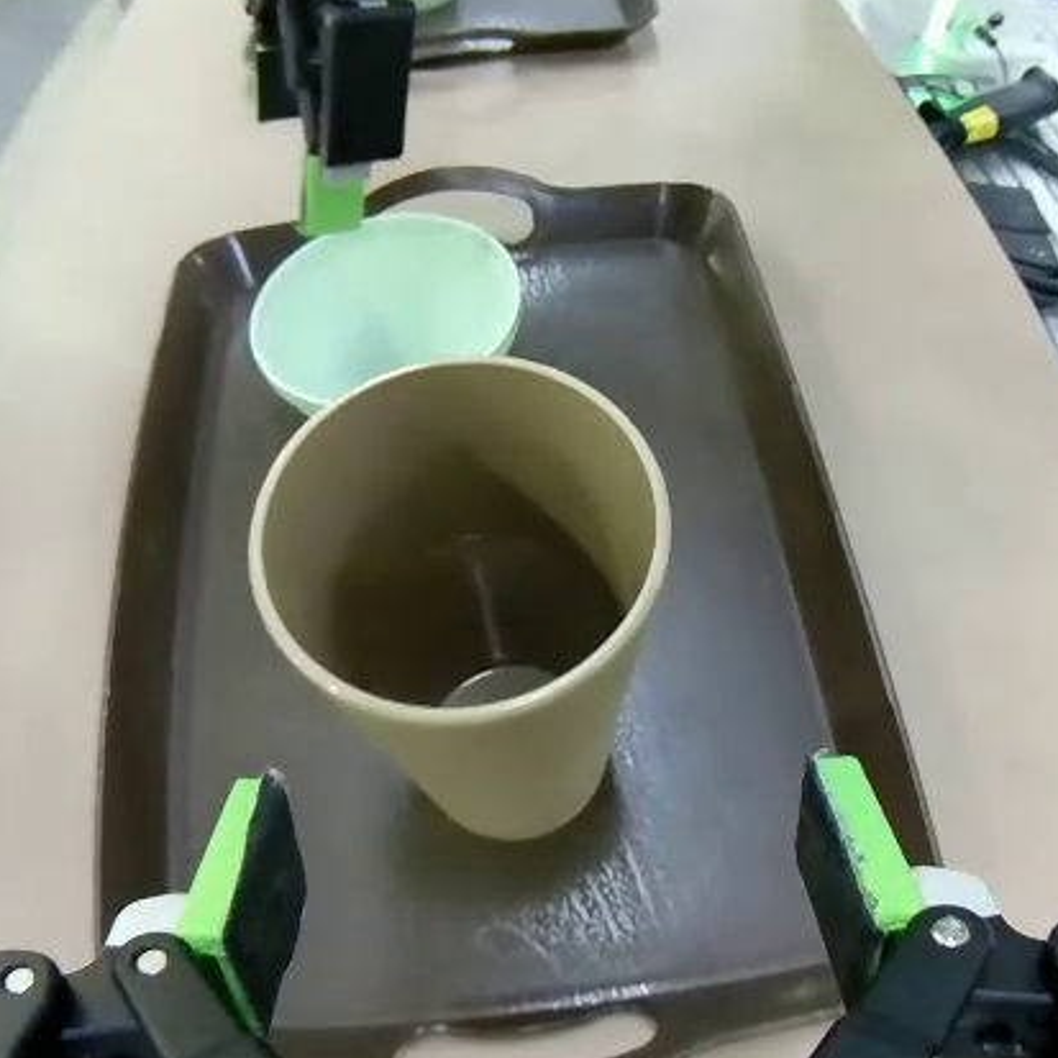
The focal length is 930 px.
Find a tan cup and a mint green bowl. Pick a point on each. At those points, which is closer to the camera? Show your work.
Tan cup: at (462, 526), depth ≈ 26.6 cm
Mint green bowl: at (398, 290), depth ≈ 40.4 cm
Compare the depths: 26.6 < 40.4
Answer: tan cup
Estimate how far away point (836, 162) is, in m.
0.520
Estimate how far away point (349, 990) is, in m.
0.279
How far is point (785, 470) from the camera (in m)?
0.383
